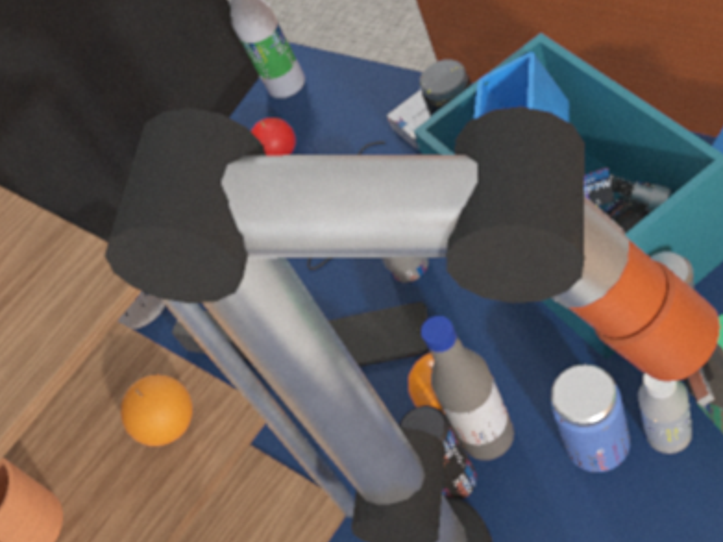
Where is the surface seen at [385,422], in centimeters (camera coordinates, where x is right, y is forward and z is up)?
(2.0, 83.7, -12.1)

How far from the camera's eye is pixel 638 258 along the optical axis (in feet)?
2.075

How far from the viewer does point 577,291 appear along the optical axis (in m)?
0.618

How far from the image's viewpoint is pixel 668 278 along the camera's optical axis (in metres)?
0.651

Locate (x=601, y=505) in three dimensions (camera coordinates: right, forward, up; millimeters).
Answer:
(249, 1073, -243)

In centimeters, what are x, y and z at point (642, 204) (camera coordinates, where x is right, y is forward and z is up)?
(31.8, 116.1, 7.5)

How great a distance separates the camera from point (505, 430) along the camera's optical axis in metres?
1.117

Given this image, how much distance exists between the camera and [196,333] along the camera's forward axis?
0.840 m

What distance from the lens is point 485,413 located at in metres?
1.062

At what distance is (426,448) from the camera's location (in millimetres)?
941

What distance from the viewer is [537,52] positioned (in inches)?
48.84

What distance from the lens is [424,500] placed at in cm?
91.6
